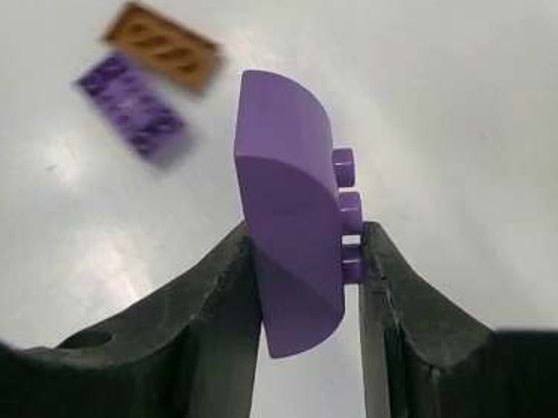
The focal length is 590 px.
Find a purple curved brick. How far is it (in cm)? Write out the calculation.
Position in the image: (287, 206)
Edge pixels: (245, 217), (358, 197)
Span in pixels = √((358 − 245)² + (217 − 197)²) = 115 px
Actual span ≈ 2.5 cm
Distance = focal length × actual span ÷ span in pixels = 590 × 2.5 ÷ 115 = 12.8 cm
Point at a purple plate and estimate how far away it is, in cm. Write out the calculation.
Position in the image: (129, 101)
Edge pixels: (111, 123), (151, 87)
Span in pixels = √((151 − 111)² + (123 − 87)²) = 54 px
Actual span ≈ 2.9 cm
Distance = focal length × actual span ÷ span in pixels = 590 × 2.9 ÷ 54 = 31.7 cm
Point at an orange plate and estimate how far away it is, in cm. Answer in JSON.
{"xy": [161, 44], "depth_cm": 34.6}
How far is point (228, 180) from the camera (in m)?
0.330
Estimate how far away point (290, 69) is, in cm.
34.6
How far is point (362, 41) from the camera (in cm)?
35.1
